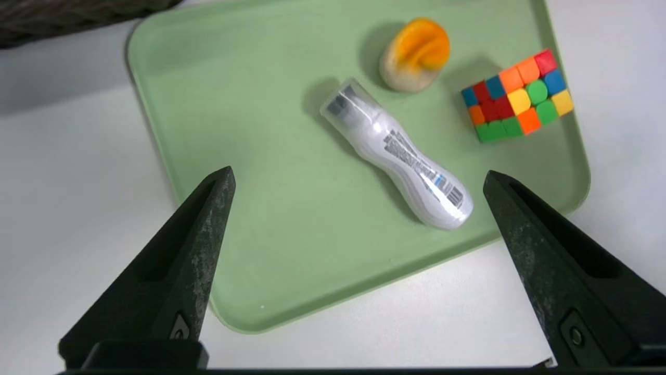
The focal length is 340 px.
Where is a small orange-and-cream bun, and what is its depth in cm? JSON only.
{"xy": [416, 54], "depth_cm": 27.0}
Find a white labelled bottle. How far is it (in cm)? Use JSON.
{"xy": [398, 151], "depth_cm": 26.8}
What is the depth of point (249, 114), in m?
0.284
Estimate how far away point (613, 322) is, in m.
0.065
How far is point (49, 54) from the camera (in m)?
0.257
